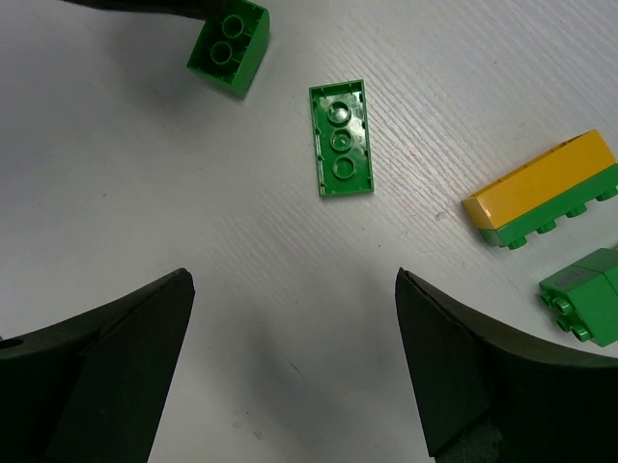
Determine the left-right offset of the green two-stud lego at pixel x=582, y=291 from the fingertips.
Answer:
5.5 inches to the right
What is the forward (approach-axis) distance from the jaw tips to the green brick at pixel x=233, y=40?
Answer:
5.7 inches
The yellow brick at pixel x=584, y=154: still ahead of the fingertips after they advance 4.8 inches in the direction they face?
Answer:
no
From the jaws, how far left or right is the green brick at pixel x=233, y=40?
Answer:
1.5 inches to the left
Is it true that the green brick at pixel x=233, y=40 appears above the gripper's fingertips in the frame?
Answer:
yes
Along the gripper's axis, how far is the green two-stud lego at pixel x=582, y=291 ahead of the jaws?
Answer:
0.6 inches
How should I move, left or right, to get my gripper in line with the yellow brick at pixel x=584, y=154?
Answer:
right
